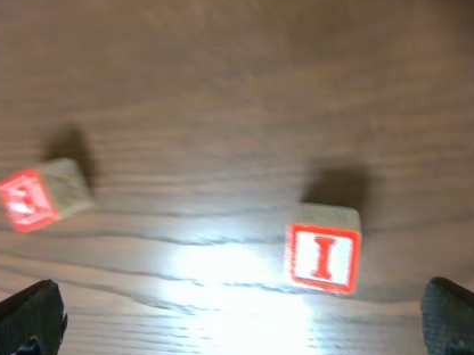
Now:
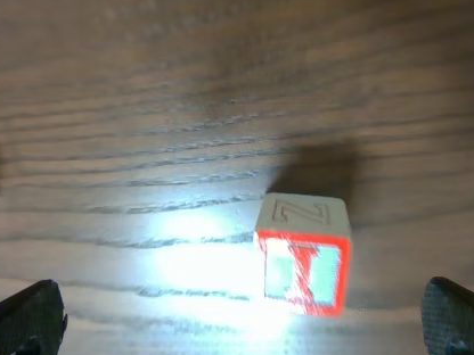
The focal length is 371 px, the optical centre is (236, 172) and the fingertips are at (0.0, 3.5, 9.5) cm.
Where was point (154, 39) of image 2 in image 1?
[222, 88]
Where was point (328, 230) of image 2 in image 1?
[344, 227]
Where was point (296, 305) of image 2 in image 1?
[319, 284]
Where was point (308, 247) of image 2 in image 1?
[328, 238]
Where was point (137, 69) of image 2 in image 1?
[207, 110]
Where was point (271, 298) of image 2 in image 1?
[300, 278]
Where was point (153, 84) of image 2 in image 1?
[218, 121]
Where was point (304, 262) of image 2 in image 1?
[325, 250]
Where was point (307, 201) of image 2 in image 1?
[328, 211]
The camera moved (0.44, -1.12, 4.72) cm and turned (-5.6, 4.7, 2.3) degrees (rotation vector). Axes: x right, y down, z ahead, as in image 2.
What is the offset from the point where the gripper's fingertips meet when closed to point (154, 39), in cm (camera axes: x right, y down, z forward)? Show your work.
Same point in image 1: (222, 88)
Lens distortion: small
With the camera's turn undone = (222, 88) rotated by (5.6, -4.7, -2.3) degrees = (186, 49)
Shift in x = 186 - 154 = 32 px
Pixels from centre = 186 - 236 = -50 px
Depth = (focal length * move right - pixels from centre * move ahead) / shift = (371 * 0.44 - (-50) * 4.72) / 32 = (163.24 - (-236)) / 32 = 399.24 / 32 = 12.5 cm
Right of the camera = (x - centre x) * depth / focal length = (154 - 236) * 12.5 / 371 = -2.8 cm
Down from the camera = (y - centre y) * depth / focal length = (39 - 172) * 12.5 / 371 = -4.5 cm
Offset = (right, down, depth) - fingertips = (-2.8, -4.5, 12.5) - (0.0, 3.5, 9.5) = (-2.8, -8.0, 3.0) cm
Between the fingers? no
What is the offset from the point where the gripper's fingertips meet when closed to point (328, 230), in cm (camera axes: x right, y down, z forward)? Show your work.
Same point in image 1: (344, 227)
Lens distortion: small
With the camera's turn undone = (344, 227) rotated by (5.6, -4.7, -2.3) degrees = (312, 186)
Shift in y = 186 - 230 = -44 px
Pixels from centre = 186 - 172 = 14 px
Depth = (focal length * move down - pixels from centre * move ahead) / shift = (371 * (-1.12) - 14 * 4.72) / (-44) = (-415.52 - 66.08) / (-44) = -481.6 / (-44) = 10.9 cm
Right of the camera = (x - centre x) * depth / focal length = (328 - 236) * 10.9 / 371 = 2.7 cm
Down from the camera = (y - centre y) * depth / focal length = (230 - 172) * 10.9 / 371 = 1.7 cm
Offset = (right, down, depth) - fingertips = (2.7, 1.7, 10.9) - (0.0, 3.5, 9.5) = (2.7, -1.8, 1.4) cm
Between the fingers? no
